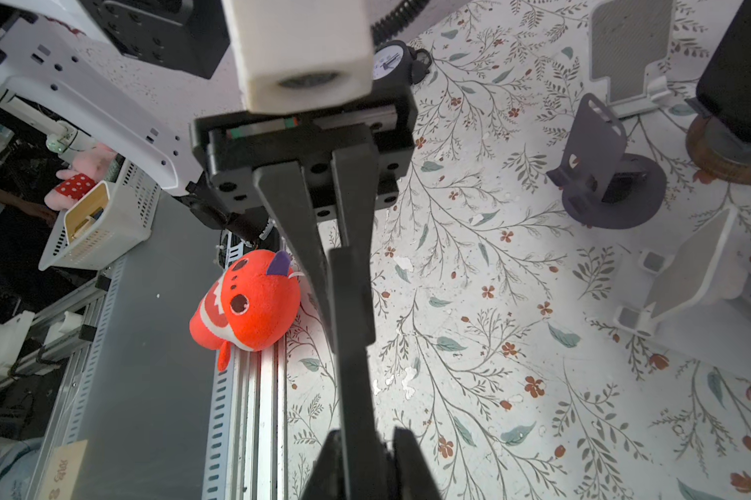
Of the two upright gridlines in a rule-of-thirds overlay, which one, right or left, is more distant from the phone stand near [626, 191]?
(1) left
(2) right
(1) left
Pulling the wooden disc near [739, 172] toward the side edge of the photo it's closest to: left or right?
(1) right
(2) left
(1) right
